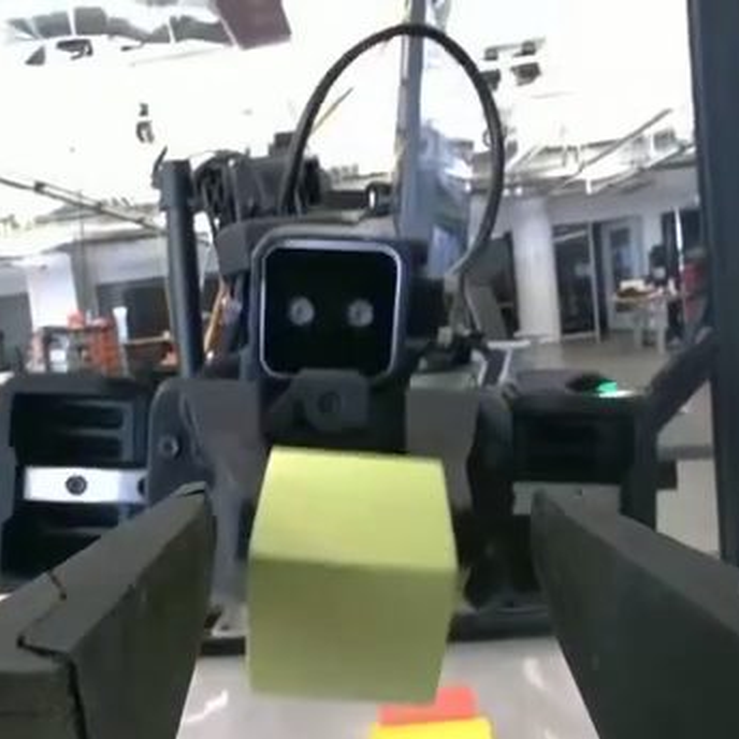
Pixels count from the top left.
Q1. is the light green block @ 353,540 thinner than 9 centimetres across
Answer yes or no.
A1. Yes

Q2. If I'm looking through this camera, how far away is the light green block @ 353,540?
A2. 12.5 centimetres

